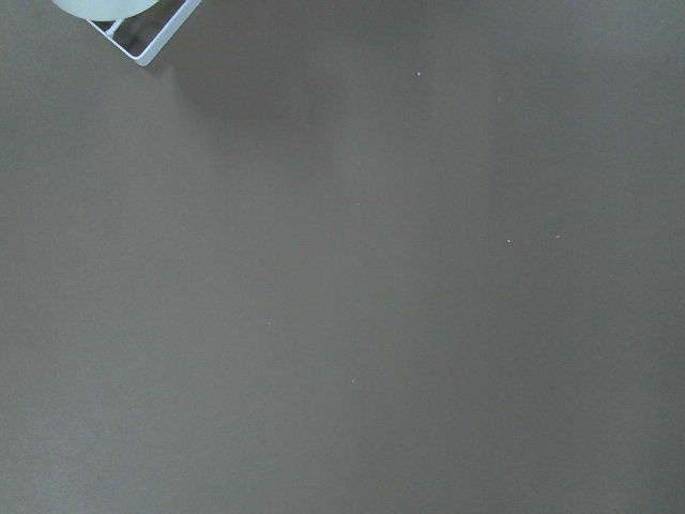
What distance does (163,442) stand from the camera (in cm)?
35.0

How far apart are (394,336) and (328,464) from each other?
4.09 inches

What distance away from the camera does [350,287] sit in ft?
1.15

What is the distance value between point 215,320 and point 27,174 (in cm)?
15.9

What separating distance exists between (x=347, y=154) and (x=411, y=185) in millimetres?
50

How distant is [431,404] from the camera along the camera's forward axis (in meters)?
0.36

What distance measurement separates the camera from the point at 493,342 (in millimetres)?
360

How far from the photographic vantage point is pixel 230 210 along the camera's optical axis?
343 millimetres

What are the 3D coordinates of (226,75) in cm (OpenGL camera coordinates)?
(-7.9, 12.5, -33.7)

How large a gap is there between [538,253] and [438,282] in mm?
75

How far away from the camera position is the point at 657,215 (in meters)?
0.36

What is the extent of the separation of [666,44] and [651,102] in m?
0.04

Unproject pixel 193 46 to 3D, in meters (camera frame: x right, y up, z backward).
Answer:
(-0.101, 0.143, -0.334)

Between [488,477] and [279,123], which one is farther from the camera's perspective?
[488,477]

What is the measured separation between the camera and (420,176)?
34.9 cm

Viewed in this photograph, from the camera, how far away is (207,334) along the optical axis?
0.35 meters

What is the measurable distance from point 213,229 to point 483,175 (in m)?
0.19

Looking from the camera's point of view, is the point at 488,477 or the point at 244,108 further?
the point at 488,477

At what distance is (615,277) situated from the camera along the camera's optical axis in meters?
0.36

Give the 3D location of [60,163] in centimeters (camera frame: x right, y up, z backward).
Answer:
(-19.0, 6.5, -33.4)
